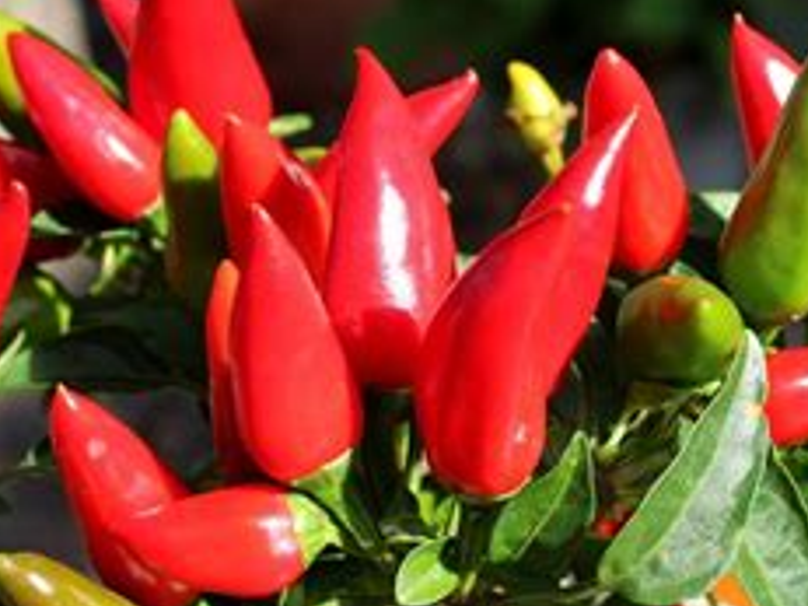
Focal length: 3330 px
How long is it, the red chili pepper seen at 386,236? Say it as you would aloud.
Answer: Two inches
How far into the scene is the green chili pepper seen at 802,190, counting from the camera? Say it as you would aloud.
Answer: Seventeen inches
Estimate how far from the lens the red chili pepper seen at 386,236 is. Say it as you would aloud.
Answer: Seventeen inches
